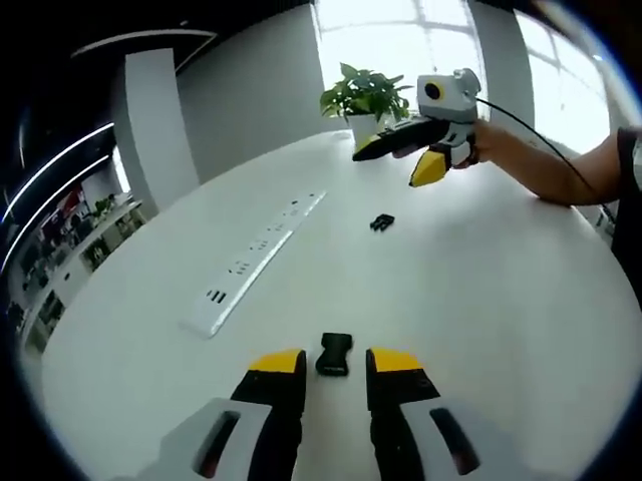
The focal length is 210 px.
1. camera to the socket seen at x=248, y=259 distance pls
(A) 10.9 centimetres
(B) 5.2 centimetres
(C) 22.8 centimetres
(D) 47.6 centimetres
C
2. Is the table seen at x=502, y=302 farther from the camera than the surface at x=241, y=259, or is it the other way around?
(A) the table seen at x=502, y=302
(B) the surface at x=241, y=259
B
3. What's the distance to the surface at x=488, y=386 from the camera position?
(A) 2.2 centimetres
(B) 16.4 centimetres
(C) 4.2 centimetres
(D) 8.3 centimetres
D
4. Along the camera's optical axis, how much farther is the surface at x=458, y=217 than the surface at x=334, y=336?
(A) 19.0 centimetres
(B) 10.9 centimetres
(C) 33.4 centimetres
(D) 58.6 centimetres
B
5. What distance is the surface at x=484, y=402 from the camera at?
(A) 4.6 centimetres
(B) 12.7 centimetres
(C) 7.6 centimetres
C
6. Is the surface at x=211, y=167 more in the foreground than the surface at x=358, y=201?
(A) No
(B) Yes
A
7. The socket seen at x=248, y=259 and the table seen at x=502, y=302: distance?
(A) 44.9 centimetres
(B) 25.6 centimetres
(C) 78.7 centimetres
B
